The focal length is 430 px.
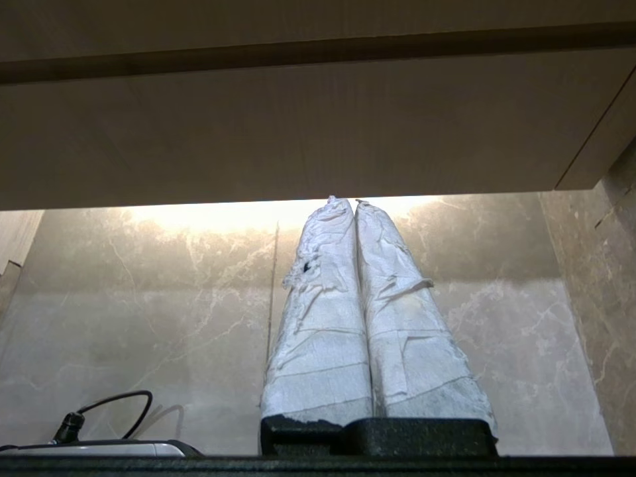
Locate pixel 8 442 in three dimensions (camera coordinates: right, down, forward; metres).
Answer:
(-0.529, 0.349, 0.731)

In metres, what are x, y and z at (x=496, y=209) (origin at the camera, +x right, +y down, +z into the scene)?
(0.346, -0.057, 0.838)

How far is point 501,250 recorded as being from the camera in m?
0.797

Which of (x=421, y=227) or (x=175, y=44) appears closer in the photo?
(x=175, y=44)

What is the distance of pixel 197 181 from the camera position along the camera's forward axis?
0.634 meters

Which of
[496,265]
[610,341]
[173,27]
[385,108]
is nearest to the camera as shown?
[173,27]

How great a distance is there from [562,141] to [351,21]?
325mm

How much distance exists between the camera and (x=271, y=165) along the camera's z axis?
1.979 feet

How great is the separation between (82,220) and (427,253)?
0.720 meters

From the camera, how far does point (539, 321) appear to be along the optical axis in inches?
28.65

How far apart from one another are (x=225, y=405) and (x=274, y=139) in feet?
1.397

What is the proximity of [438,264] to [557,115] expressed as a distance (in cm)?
34.0

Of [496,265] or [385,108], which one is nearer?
[385,108]

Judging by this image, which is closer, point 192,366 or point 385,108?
point 385,108

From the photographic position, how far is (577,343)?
70.6 centimetres

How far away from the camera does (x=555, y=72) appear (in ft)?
1.540

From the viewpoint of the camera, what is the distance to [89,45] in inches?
17.57

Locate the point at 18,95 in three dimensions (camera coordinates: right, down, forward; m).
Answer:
(-0.351, -0.168, 0.503)

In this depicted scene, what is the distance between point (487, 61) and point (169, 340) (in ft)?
2.138

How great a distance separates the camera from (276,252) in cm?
80.9

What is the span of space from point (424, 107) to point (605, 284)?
0.395 metres

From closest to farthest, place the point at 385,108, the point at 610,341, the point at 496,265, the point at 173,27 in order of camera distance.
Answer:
the point at 173,27, the point at 385,108, the point at 610,341, the point at 496,265

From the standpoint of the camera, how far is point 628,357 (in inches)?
23.69
